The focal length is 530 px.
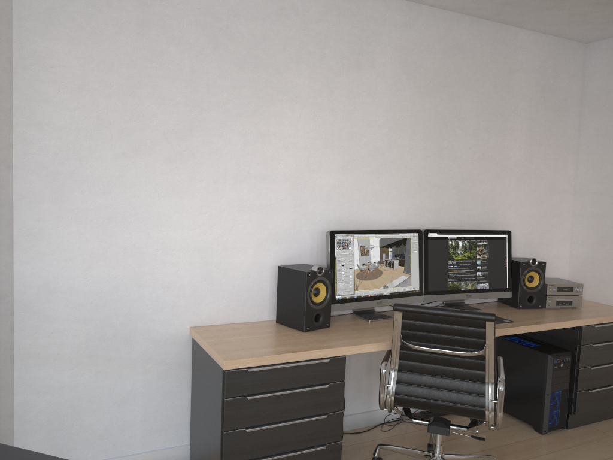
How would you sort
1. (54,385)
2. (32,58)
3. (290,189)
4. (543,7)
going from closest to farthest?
(32,58)
(54,385)
(290,189)
(543,7)

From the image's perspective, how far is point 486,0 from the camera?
10.6 feet

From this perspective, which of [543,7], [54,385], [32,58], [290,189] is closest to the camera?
[32,58]

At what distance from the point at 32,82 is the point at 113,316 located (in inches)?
46.0

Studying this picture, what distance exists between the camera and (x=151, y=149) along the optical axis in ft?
8.80

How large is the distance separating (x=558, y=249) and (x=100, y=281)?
333 centimetres

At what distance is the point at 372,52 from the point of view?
10.5 ft

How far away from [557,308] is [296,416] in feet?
7.14

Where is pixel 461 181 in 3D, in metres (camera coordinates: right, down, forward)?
(1.06, -0.33, 3.62)

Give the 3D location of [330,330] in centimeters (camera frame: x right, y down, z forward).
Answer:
(13, 55, 288)

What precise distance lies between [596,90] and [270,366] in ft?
10.7

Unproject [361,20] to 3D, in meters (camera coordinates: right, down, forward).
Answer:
(0.33, -1.25, 3.16)

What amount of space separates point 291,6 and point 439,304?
2.12 meters

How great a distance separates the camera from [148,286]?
8.98ft

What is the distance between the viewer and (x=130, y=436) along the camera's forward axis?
276 centimetres

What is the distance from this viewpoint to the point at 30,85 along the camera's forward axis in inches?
95.2

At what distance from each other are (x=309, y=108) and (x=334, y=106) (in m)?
0.16

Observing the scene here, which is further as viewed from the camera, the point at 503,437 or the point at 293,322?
the point at 503,437

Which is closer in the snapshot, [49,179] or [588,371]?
[49,179]

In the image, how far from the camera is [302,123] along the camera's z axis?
3044 millimetres

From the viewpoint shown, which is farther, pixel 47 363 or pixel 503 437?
pixel 503 437

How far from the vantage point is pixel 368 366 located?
340 cm

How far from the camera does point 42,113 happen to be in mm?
2449
